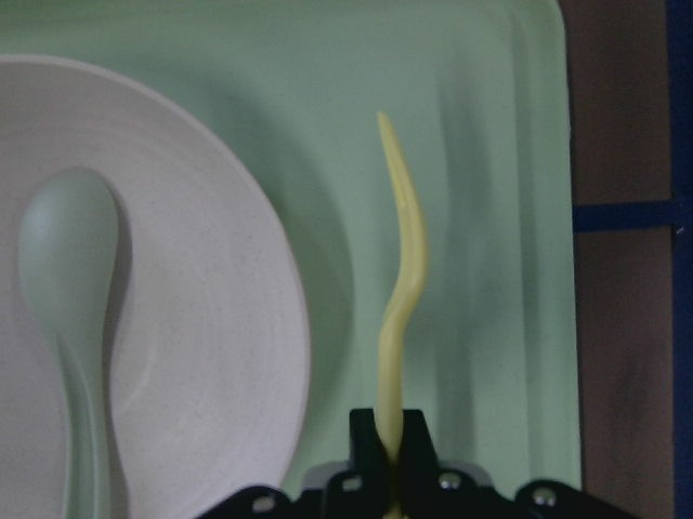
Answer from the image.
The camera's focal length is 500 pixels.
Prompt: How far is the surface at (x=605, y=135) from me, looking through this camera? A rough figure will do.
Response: 19 centimeters

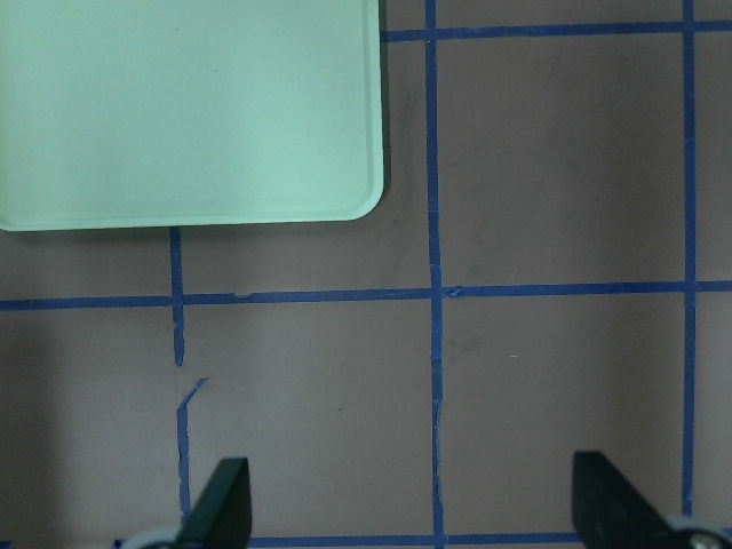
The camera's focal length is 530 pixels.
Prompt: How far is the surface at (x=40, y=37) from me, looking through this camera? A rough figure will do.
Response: 49 centimeters

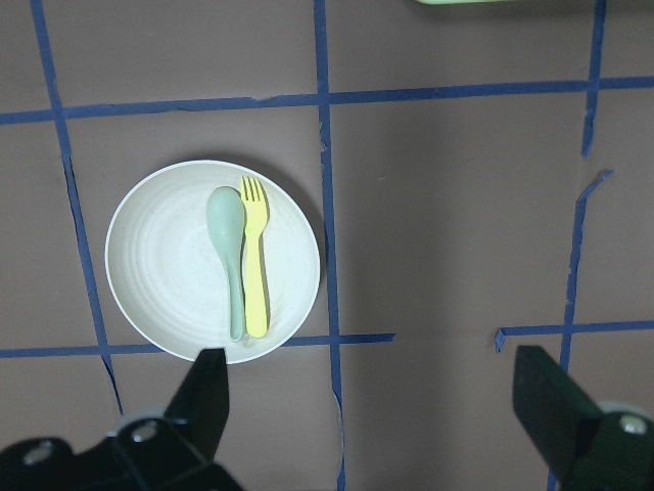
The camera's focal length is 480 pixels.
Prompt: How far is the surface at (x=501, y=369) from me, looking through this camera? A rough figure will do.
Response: 50 centimeters

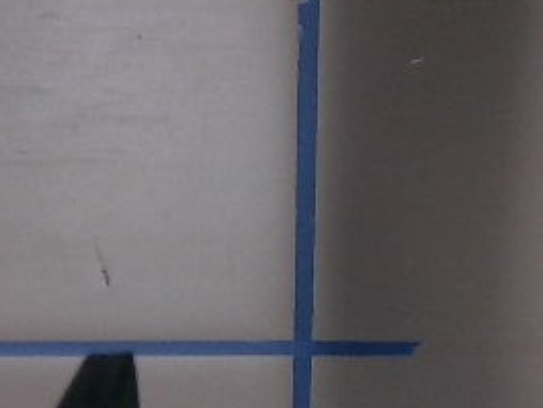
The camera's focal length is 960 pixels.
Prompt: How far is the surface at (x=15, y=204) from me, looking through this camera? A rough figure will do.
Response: 49 centimeters

